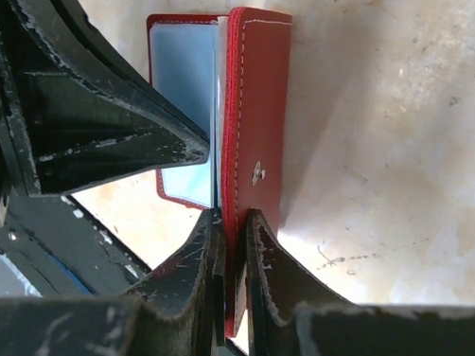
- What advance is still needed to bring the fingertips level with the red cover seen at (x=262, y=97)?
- Around 2.9 centimeters forward.
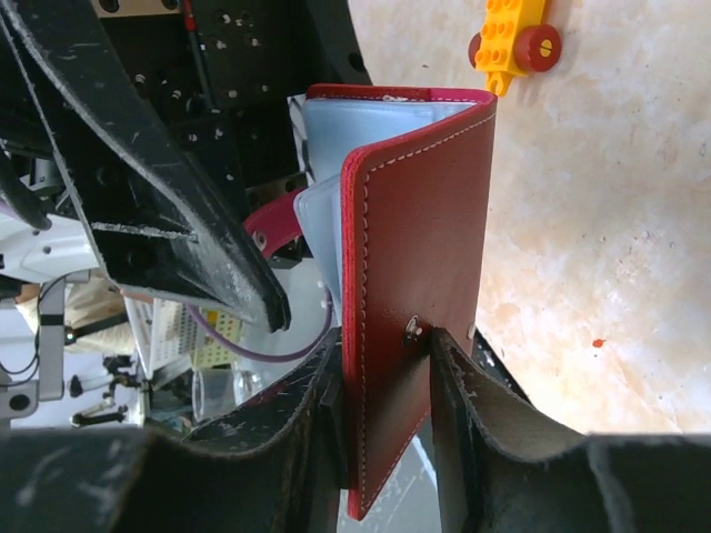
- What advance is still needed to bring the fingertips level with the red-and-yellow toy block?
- Around 21.1 centimeters forward.
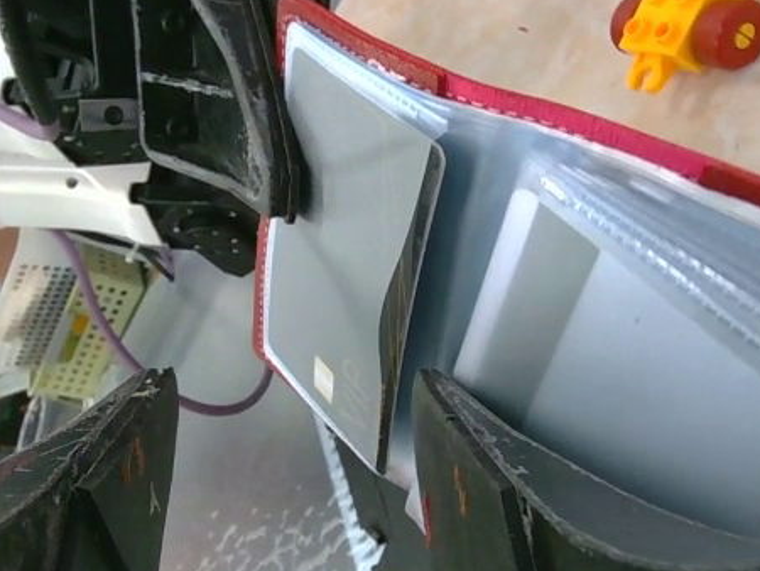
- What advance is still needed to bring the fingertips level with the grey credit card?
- Around 2.7 centimeters forward.
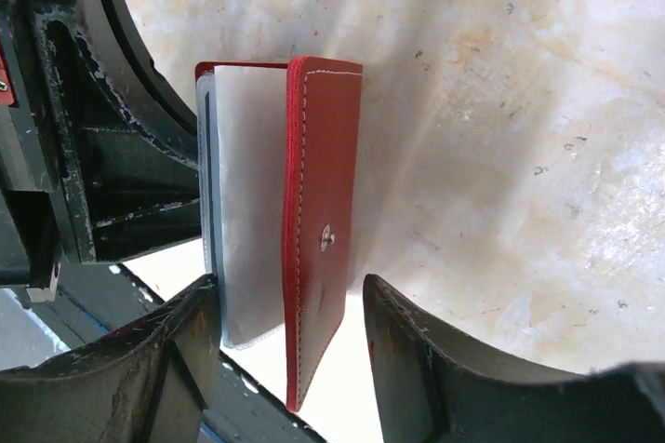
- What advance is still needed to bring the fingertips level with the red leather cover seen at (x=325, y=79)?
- Around 3.3 centimeters forward.
